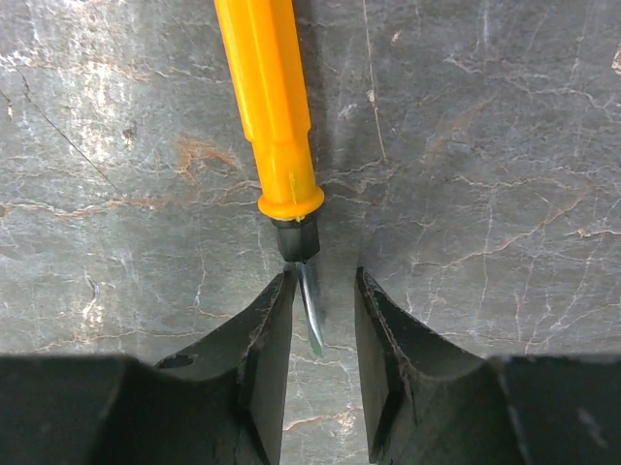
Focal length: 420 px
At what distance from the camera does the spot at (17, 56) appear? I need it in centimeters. Its depth is about 11.6 centimeters.
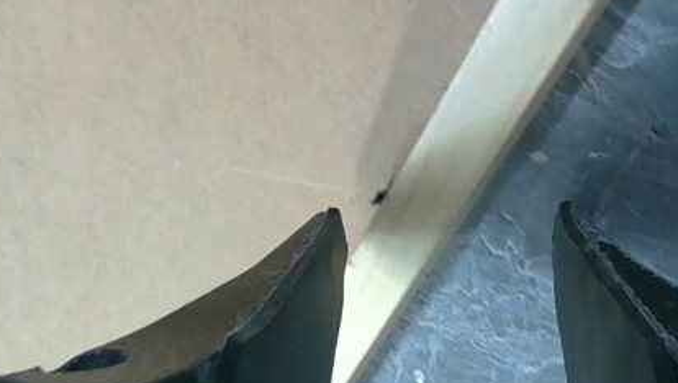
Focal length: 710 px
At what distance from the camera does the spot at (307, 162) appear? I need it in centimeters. Its depth is about 17.4 centimeters.
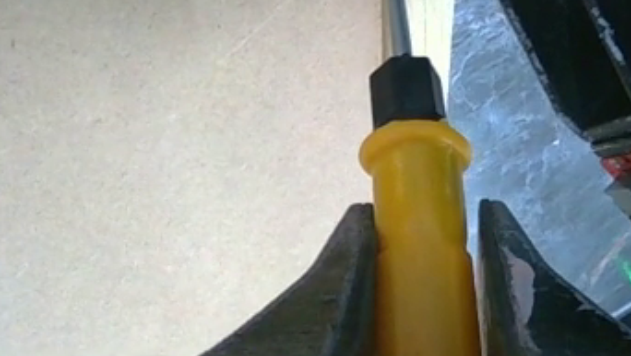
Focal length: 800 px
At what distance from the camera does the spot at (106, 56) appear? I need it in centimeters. Its depth is about 16.8 centimeters.
